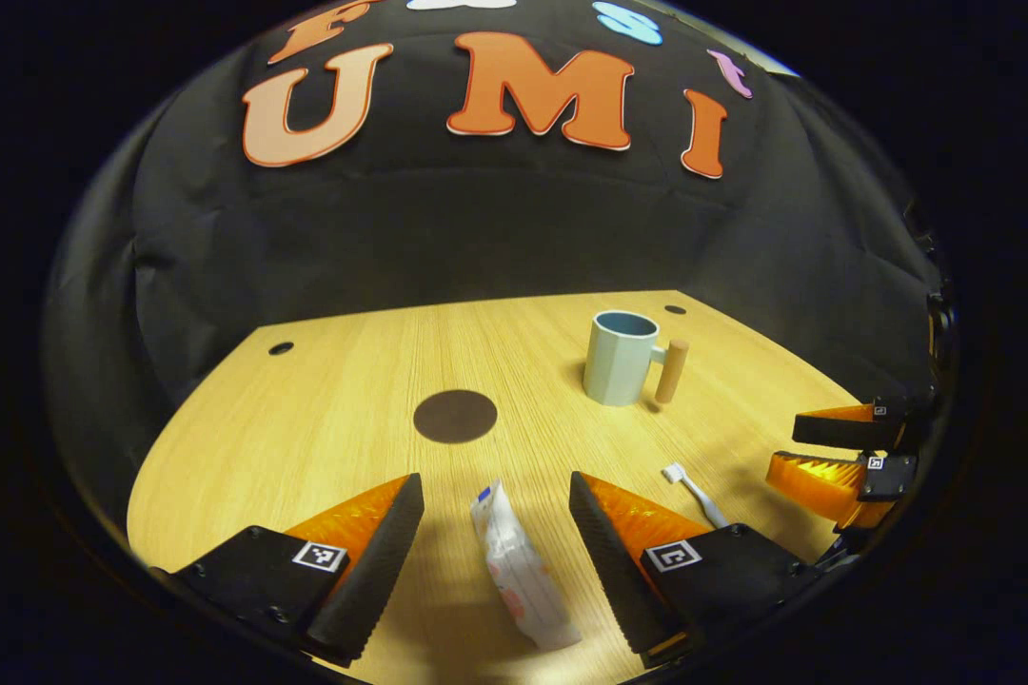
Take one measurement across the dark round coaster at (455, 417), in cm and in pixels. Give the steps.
Actual size ~ 9.1 cm
Opposite edges: (413, 416), (497, 416)
Size in pixels = 497 - 413 = 84 px
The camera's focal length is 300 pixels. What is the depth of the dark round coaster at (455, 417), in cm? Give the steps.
Distance from the camera = focal length * actual size / size in pixels = 300 * 9.1 / 84 = 32.5 cm
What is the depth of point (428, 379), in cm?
38.6
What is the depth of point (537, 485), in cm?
22.8
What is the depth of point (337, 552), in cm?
6.4
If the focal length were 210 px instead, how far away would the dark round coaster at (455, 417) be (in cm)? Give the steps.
Distance from the camera = focal length * actual size / size in pixels = 210 * 9.1 / 84 = 22.8 cm
